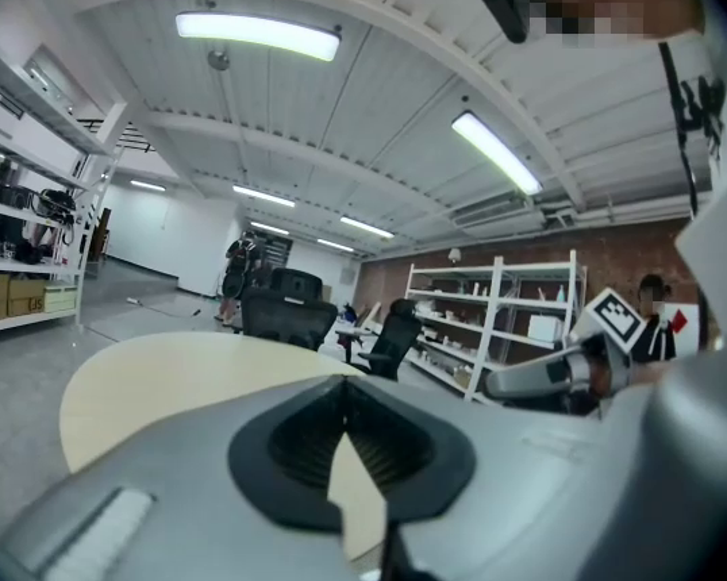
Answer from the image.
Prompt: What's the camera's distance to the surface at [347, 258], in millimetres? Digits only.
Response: 5098

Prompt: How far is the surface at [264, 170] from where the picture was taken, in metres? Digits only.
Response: 2.831

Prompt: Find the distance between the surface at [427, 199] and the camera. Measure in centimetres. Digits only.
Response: 287.3

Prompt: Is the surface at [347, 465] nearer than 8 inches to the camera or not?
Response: Nope.

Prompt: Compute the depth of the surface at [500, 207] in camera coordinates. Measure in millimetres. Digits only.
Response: 2225

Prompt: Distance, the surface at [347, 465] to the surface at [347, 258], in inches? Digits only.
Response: 193.9

